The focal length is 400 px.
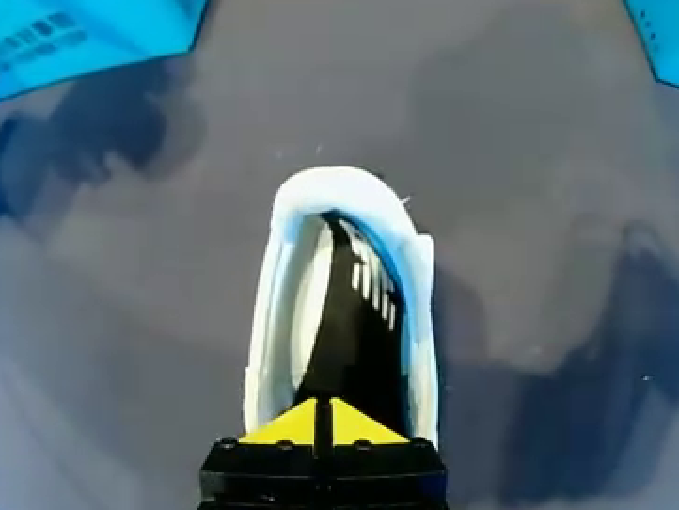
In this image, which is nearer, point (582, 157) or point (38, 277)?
point (582, 157)

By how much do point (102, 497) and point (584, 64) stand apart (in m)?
0.531

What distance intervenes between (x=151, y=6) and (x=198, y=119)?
3.93 inches

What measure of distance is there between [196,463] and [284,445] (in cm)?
20.3

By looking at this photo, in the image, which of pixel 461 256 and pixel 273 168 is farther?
pixel 273 168

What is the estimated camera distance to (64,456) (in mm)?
247

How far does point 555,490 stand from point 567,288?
14.2cm

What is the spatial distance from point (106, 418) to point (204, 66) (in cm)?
29.0

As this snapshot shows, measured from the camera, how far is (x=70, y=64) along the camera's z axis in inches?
10.95

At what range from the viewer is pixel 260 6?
28.6cm

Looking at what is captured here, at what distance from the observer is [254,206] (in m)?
0.259

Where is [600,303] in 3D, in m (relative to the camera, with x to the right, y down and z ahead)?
(0.178, 0.033, 0.225)

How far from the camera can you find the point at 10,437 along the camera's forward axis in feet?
0.835

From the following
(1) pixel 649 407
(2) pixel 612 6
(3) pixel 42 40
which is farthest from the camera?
(2) pixel 612 6

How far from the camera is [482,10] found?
0.872 ft

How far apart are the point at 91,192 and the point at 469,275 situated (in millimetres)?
294

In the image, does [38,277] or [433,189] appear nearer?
[433,189]

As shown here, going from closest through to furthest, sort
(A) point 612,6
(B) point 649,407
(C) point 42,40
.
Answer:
1. (B) point 649,407
2. (C) point 42,40
3. (A) point 612,6

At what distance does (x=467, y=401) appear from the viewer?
227mm

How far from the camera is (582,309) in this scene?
22.7 centimetres

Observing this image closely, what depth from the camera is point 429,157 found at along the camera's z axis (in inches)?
9.91

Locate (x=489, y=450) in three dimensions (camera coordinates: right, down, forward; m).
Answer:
(0.098, 0.125, 0.220)

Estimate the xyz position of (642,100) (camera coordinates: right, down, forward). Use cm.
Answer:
(25.5, -12.9, 24.1)
